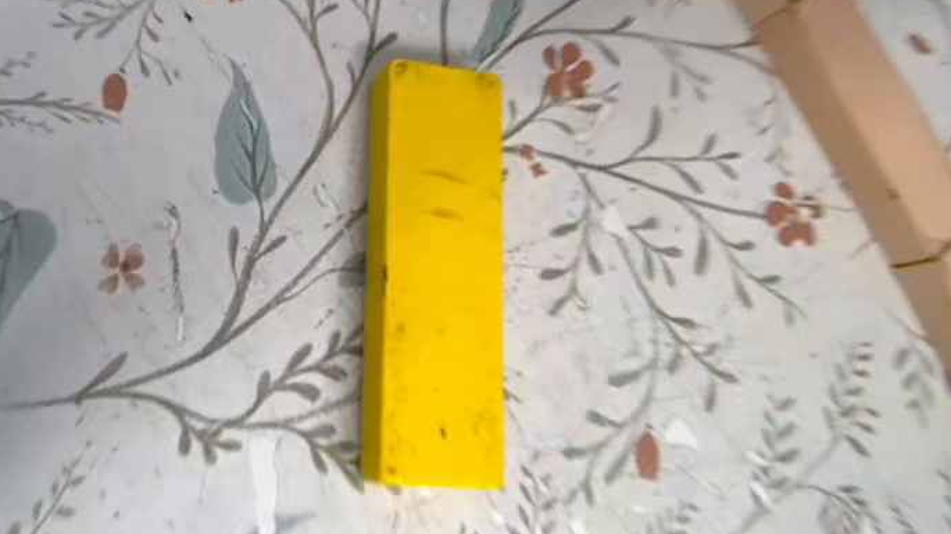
Prompt: What's the end-to-end length of the yellow block?
(1) 9 cm (2) 1 cm (3) 5 cm (4) 2 cm
Response: (1) 9 cm

Prompt: How broad is the yellow block?
(1) 2 cm (2) 3 cm (3) 1 cm
Response: (2) 3 cm

Prompt: Could you estimate how far the yellow block is from the camera?
(1) 20 cm (2) 5 cm (3) 10 cm
Response: (1) 20 cm

